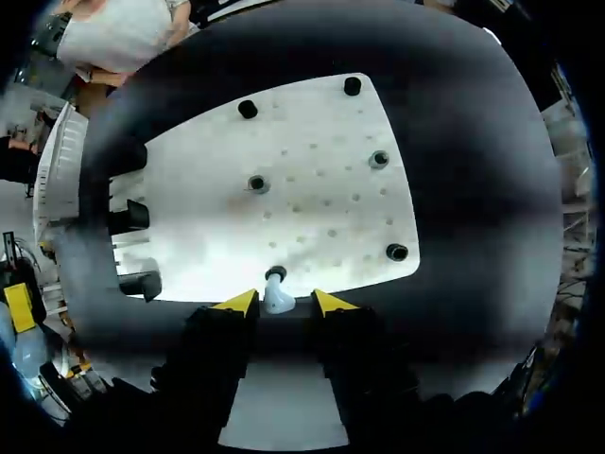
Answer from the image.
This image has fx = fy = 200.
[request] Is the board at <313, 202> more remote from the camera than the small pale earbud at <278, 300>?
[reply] yes
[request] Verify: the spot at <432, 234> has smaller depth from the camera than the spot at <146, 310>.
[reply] yes
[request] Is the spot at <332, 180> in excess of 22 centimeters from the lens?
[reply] no
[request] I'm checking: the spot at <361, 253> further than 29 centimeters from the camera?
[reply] no
